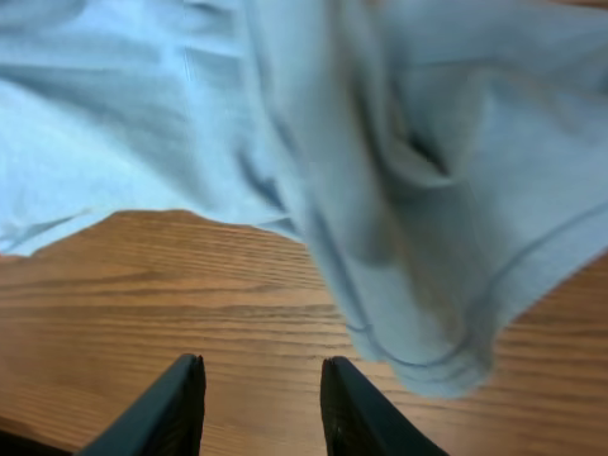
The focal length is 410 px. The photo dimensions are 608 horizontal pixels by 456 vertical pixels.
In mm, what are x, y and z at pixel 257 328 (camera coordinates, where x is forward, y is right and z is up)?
(241, -28, -59)

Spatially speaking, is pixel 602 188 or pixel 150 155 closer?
pixel 602 188

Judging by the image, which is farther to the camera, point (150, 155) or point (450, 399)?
point (450, 399)

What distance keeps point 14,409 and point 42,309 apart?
0.487 feet

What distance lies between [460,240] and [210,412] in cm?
20.7

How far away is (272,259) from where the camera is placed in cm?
21.9

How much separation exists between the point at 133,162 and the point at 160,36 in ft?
0.193

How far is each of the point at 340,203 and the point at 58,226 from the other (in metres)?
0.177

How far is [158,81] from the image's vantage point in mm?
184

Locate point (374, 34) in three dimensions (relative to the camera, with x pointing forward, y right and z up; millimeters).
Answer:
(159, 26, 73)

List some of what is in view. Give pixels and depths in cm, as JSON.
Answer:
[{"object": "wooden table", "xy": [113, 304], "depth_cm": 26.4}]

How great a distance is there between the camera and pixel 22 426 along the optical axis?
36.2cm

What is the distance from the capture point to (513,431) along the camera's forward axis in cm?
22.5

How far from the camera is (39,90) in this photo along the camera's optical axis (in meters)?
0.190

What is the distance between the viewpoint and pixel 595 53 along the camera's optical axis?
153 mm

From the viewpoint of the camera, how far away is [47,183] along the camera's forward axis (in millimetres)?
215

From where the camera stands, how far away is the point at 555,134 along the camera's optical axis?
0.517 feet

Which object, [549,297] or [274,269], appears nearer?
[549,297]
